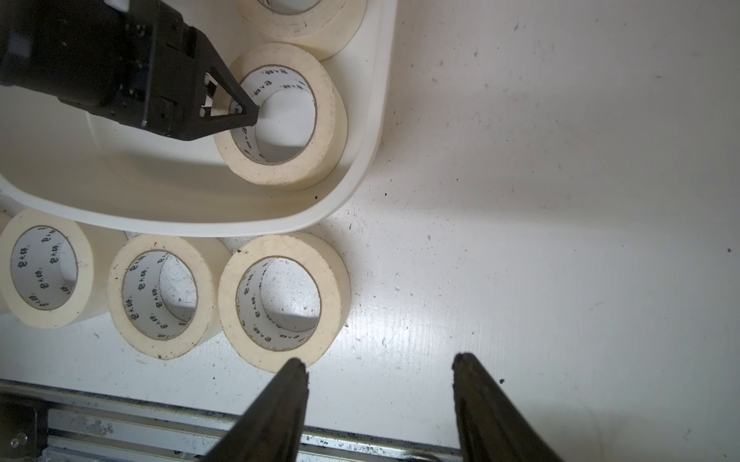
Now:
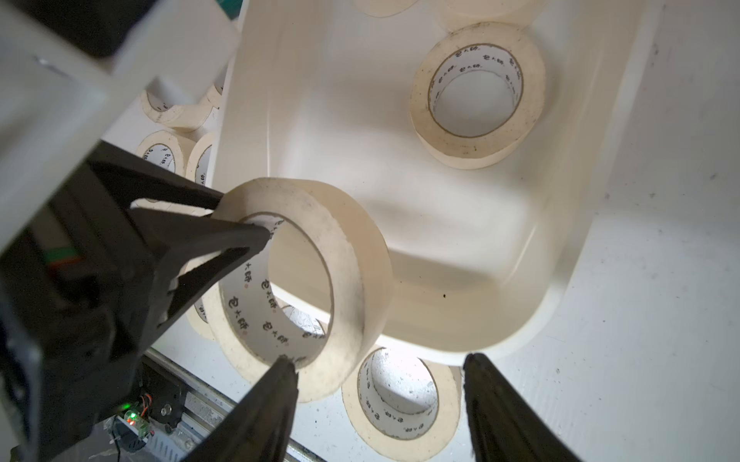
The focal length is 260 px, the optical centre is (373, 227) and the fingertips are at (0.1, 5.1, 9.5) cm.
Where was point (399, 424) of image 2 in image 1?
[293, 339]
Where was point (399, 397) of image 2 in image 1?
[294, 318]
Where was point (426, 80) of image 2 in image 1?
out of view
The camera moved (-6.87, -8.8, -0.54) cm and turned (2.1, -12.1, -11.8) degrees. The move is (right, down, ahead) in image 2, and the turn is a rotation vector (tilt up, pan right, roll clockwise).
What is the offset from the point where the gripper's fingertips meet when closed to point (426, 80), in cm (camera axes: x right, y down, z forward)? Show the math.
Same point in image 1: out of view, so can't triangulate
Estimated depth ~ 25.2 cm
Right of the camera ~ 5.2 cm
Down from the camera ~ -13.3 cm
Offset = (right, down, depth) - fingertips = (5.2, -13.3, 25.2) - (0.1, 5.1, 9.5) = (5.1, -18.4, 15.7) cm
Would the fingertips close on that exact spot? no
